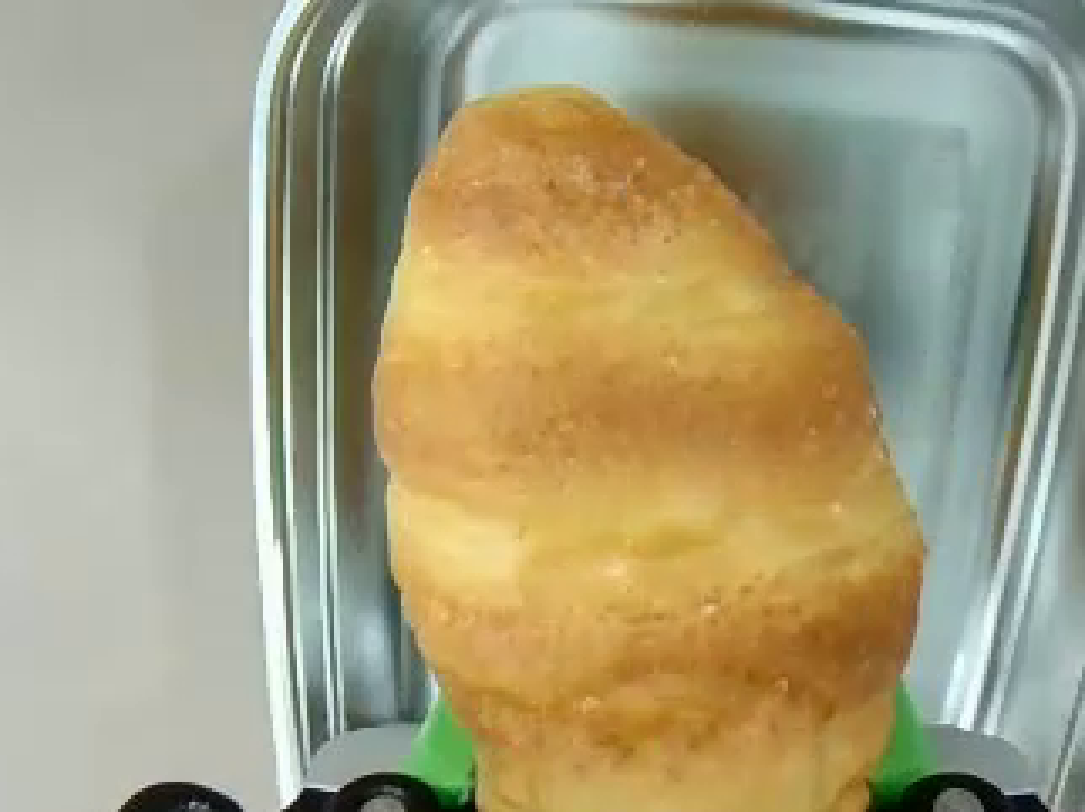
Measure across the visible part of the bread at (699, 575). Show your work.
Physical span ≈ 4.8 cm
Opposite edges: (401, 610), (924, 550)
Span in pixels = sqrt((924 - 401)^2 + (610 - 550)^2) = 526 px
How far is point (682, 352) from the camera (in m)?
0.100
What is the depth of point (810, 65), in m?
0.191
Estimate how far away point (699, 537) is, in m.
0.099
